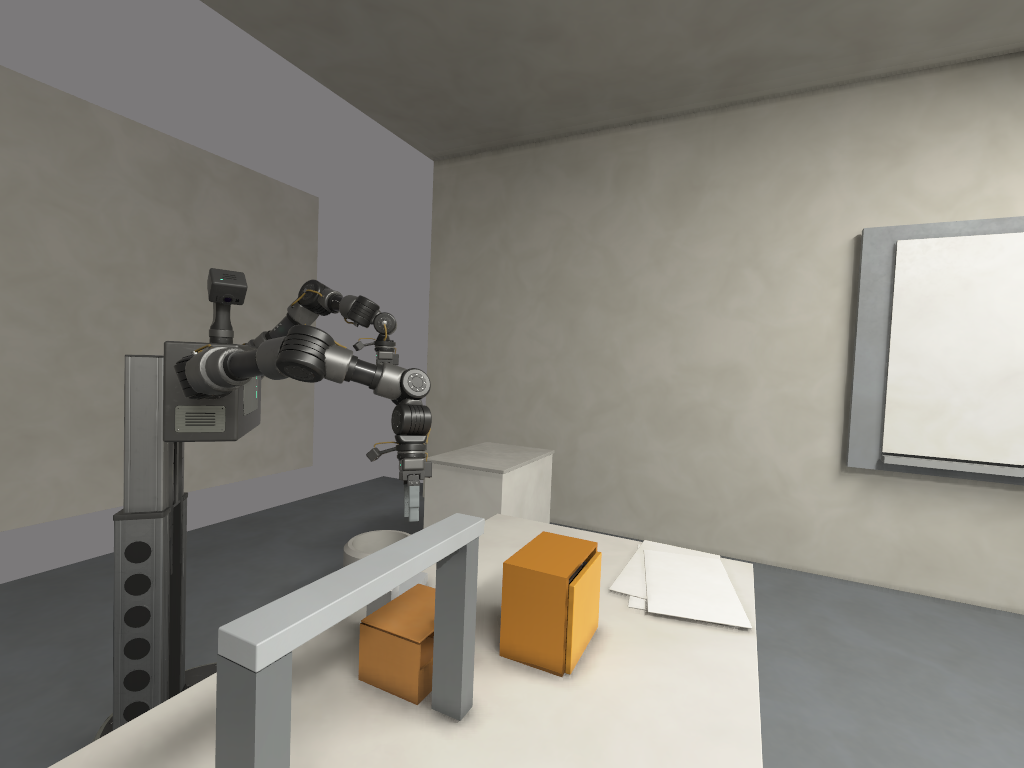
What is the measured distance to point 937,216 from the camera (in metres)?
2.927

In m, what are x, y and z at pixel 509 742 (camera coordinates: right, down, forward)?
(-0.004, 0.583, 0.767)

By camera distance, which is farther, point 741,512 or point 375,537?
point 741,512

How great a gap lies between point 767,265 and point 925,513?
6.157 feet

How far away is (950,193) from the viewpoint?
9.506 ft

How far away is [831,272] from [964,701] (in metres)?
2.415

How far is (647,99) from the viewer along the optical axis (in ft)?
11.121

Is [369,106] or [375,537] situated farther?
[369,106]

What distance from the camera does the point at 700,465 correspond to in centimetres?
355.9

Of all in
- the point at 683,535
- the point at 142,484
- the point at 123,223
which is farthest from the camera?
the point at 123,223

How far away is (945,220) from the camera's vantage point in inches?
114.57

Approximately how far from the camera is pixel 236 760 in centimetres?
46.4

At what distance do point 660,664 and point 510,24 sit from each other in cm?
316.7

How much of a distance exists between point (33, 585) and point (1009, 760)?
4612 mm

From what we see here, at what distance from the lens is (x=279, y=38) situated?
114.02 inches

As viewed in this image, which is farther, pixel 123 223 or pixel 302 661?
pixel 123 223

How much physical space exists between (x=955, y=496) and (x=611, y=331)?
241.7cm

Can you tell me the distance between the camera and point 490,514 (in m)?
2.522

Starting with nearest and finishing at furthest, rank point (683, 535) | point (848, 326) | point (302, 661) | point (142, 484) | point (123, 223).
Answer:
1. point (302, 661)
2. point (142, 484)
3. point (848, 326)
4. point (683, 535)
5. point (123, 223)

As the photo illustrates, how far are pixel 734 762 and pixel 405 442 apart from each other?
2.660 feet

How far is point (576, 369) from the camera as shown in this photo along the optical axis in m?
3.976

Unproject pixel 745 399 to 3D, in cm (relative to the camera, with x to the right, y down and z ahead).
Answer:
(169.2, 11.2, 341.6)

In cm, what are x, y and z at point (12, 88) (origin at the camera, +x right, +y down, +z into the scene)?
(-354.4, -209.7, 334.5)
